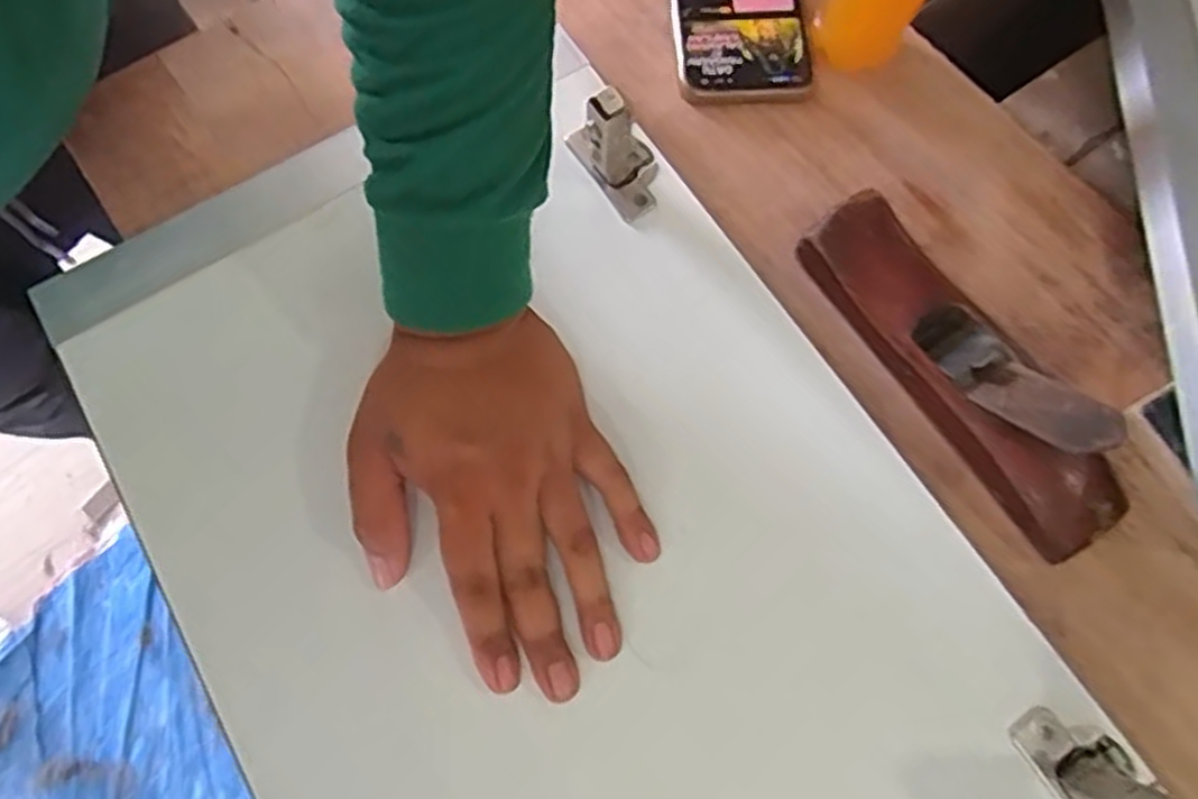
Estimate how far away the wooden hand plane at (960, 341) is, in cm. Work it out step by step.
Edge pixels: (844, 201), (1116, 526)
Physical size ≈ 20.6 cm
Size in pixels = √((1116 - 844)² + (526 - 201)²) = 424 px
Focal length ≈ 870 px
Distance from the camera = focal length · physical size / size in pixels = 870 · 20.6 / 424 = 42.3 cm
